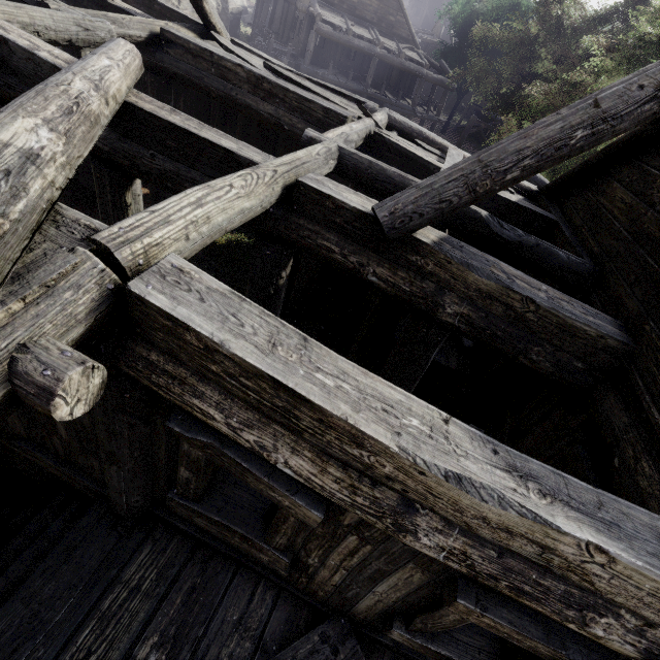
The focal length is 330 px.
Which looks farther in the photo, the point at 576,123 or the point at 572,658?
the point at 576,123

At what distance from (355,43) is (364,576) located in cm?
2828

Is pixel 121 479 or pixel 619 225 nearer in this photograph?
pixel 121 479

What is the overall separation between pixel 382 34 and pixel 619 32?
14180 millimetres

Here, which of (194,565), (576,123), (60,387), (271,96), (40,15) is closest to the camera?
(60,387)

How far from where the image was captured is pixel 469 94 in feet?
145

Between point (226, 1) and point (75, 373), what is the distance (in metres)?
34.1

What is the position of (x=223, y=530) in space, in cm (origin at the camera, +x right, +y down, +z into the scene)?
(-103, 194, 319)

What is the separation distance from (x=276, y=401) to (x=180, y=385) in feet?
2.16

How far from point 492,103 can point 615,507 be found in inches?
1095

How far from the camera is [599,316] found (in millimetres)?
3754

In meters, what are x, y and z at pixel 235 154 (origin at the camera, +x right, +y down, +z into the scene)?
(-1.05, -1.96, 3.68)

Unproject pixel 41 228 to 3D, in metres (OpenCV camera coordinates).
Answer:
(-1.64, -0.58, 1.88)

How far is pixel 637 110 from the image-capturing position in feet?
9.88

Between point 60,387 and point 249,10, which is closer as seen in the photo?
point 60,387

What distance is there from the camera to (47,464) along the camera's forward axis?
368 centimetres

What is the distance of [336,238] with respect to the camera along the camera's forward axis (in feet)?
12.8

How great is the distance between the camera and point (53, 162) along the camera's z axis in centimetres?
187

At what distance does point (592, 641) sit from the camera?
7.46 ft

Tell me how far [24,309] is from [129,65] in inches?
144

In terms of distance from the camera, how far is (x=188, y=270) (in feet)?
6.64

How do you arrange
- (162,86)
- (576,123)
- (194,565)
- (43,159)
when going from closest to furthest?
(43,159) → (576,123) → (194,565) → (162,86)

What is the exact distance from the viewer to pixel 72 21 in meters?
5.16
